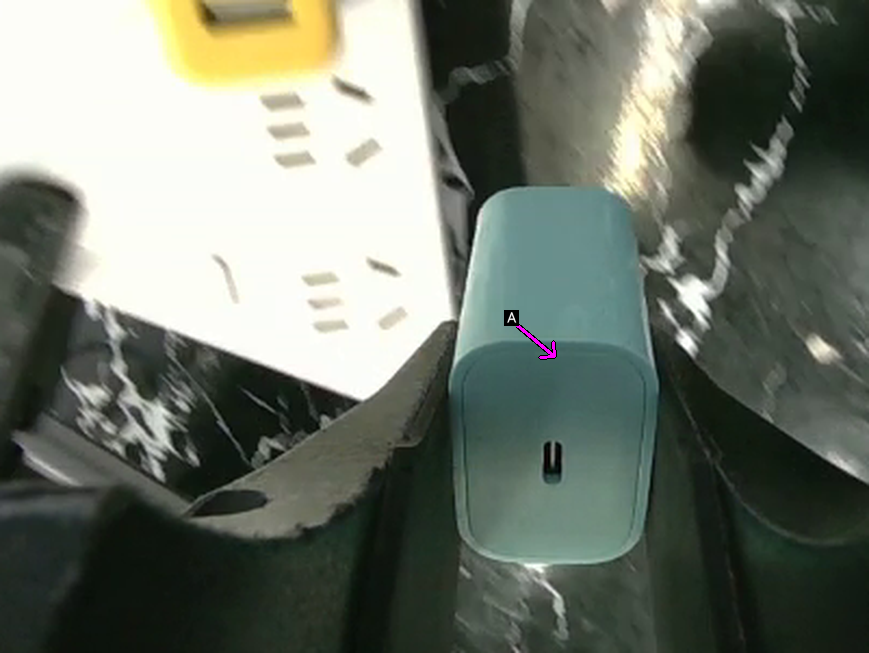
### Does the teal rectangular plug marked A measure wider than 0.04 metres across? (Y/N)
N

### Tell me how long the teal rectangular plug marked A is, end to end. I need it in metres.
I make the teal rectangular plug marked A about 0.058 metres.

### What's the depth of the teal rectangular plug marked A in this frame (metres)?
Approximately 0.110 metres.

